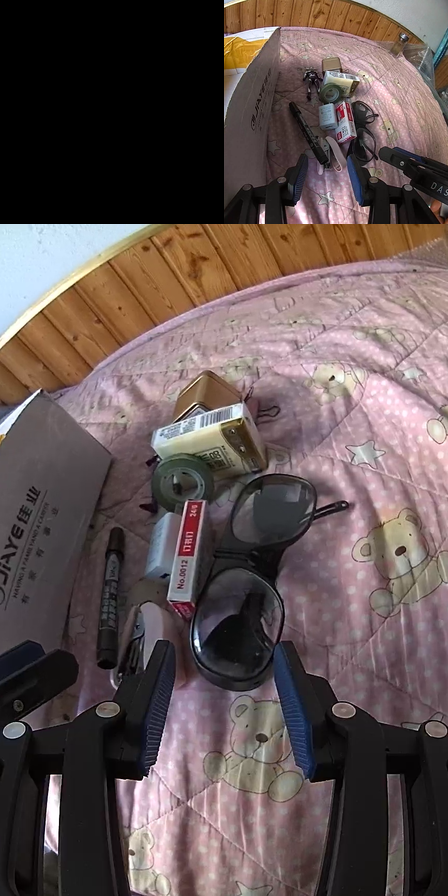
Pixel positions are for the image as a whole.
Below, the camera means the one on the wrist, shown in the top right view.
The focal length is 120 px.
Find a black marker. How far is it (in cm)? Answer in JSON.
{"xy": [308, 133], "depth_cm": 18.3}
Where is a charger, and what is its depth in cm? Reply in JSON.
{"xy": [327, 116], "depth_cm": 21.2}
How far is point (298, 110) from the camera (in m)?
0.214
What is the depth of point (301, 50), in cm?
34.3
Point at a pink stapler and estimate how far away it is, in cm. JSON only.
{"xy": [331, 156], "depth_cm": 19.8}
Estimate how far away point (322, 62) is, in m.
0.267
